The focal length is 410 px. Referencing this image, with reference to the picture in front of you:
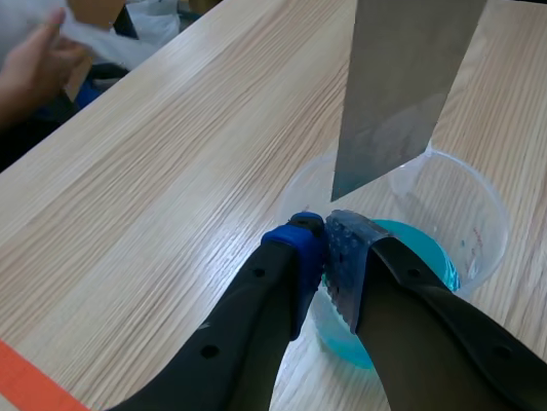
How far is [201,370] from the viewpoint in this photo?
6.3 centimetres

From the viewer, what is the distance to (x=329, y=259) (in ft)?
0.408

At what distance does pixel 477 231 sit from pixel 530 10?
0.371 meters

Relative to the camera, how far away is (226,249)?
275 millimetres

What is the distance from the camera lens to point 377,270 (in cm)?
9.6

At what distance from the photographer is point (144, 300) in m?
0.259

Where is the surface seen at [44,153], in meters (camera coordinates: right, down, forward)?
(-0.205, -0.046, 0.370)

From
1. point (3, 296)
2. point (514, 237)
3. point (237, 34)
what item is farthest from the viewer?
point (237, 34)

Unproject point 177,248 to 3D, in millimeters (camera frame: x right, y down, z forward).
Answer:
(-66, 30, 282)

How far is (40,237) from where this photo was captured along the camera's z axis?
0.306 metres

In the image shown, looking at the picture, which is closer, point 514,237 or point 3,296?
point 514,237

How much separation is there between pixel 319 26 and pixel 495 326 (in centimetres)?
44.1

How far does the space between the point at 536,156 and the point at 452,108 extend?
78 millimetres

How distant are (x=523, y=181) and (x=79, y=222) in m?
0.327

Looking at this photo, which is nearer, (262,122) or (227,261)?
(227,261)

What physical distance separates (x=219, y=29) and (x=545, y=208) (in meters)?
0.387

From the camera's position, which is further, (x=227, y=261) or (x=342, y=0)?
(x=342, y=0)

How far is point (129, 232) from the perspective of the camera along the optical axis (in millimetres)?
296

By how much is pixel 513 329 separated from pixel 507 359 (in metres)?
0.182

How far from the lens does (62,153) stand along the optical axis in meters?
0.366

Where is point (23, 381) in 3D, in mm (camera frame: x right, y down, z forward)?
(-144, 102, 235)

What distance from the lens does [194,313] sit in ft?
0.812

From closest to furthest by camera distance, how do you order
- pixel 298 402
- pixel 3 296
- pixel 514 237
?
pixel 298 402 → pixel 514 237 → pixel 3 296
